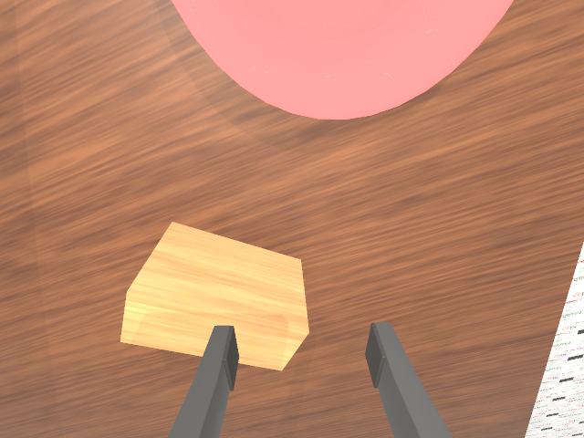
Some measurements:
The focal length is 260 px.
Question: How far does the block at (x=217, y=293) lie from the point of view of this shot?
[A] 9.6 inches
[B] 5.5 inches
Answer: [B] 5.5 inches

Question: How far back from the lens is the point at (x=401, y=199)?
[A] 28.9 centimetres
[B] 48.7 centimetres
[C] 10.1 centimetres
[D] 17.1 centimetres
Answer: [D] 17.1 centimetres

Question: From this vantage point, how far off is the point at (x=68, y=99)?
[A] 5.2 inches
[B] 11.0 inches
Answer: [A] 5.2 inches

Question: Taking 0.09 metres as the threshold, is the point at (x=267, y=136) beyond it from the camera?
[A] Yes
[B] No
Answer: [A] Yes

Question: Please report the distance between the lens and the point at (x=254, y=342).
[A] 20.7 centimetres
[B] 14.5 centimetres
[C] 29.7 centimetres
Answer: [B] 14.5 centimetres

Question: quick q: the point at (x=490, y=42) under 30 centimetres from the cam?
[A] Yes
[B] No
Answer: [A] Yes

